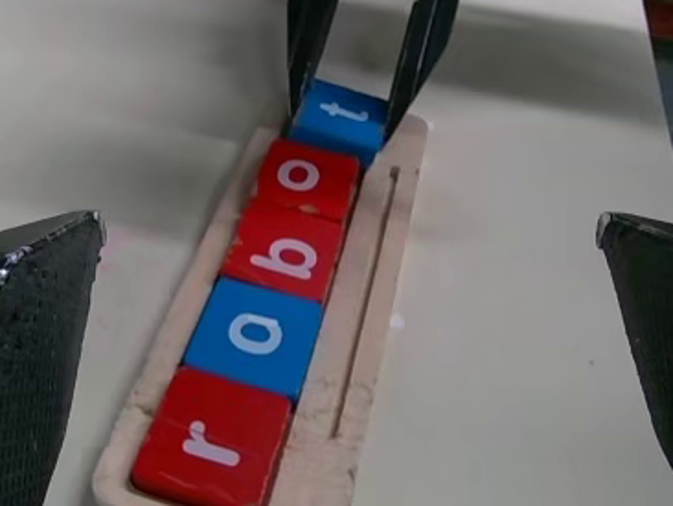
- Is the wooden tray at [372, 295] less than 4.8 in out from the lens? True or false?
- False
- Point [357, 501] closer than 3.8 in to the lens? True or false?
- False
- Please report how much more distance separates the camera from point [234, 94] than from point [142, 444].
- 4.0 in
- Depth of point [651, 282] from the viewer?
- 3.7 in
- is the camera less than 6 in away from point [159, 74]
True or false?
- False
- What distance is point [96, 63] from the camera at?
- 11.5 in
